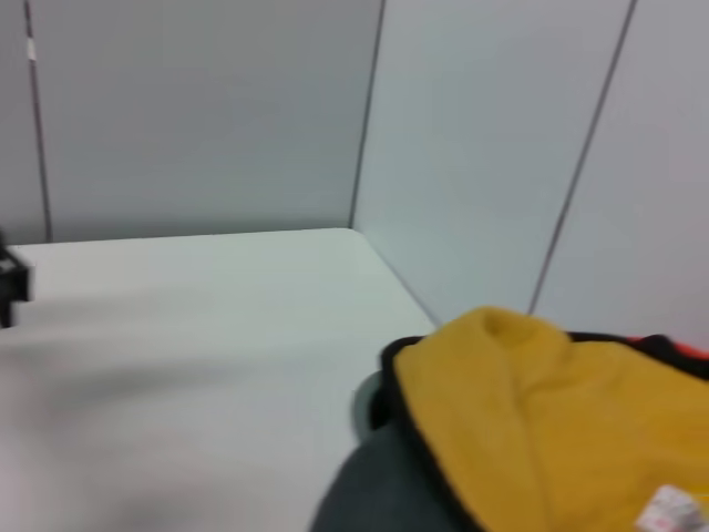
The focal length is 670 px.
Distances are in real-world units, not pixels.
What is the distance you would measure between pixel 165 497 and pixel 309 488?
112 mm

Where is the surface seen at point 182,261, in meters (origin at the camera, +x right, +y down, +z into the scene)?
(-0.220, -0.008, 0.823)

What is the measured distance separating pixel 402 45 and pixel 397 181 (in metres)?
0.164

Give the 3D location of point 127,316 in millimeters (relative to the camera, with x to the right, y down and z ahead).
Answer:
(-246, 51, 709)

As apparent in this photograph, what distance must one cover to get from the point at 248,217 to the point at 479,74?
382mm

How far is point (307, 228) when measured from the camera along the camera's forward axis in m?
0.958

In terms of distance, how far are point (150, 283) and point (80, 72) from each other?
0.243m

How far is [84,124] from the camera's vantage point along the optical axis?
0.775 m

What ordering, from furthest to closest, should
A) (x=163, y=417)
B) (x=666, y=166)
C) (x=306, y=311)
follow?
(x=306, y=311) → (x=163, y=417) → (x=666, y=166)

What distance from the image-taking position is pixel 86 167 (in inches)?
31.45

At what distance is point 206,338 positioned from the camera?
0.696 metres

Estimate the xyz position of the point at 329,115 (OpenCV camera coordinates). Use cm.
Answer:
(-4.3, -20.0, 88.4)

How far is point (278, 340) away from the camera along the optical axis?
2.330 feet

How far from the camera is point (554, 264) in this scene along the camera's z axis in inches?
24.17

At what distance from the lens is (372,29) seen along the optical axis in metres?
0.841

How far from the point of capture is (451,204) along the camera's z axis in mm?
752

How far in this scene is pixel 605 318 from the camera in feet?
1.854

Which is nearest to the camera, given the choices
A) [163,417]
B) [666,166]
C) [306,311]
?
[666,166]

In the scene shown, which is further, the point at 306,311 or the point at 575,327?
the point at 306,311

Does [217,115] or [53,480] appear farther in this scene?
[217,115]

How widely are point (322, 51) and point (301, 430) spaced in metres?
0.476

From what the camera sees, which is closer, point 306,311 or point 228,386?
point 228,386

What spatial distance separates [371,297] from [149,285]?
0.849 feet
